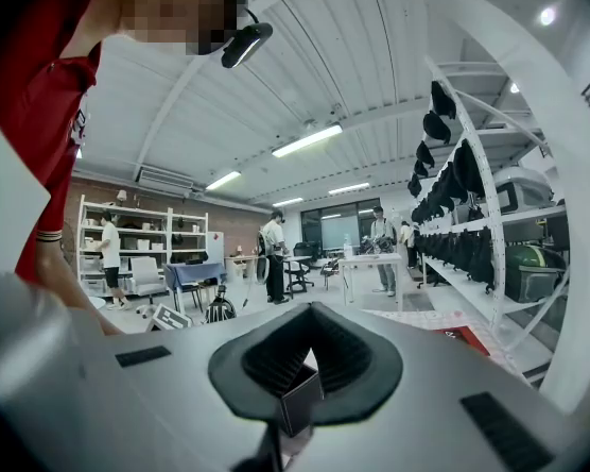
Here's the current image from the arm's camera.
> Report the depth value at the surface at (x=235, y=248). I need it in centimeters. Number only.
516.3
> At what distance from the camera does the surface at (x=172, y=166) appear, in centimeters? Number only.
309.9
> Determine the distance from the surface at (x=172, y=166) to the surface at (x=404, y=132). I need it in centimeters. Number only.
501.1
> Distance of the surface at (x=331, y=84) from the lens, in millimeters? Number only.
1493
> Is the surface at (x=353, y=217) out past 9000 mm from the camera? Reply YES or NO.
NO
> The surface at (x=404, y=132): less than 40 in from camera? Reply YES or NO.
NO
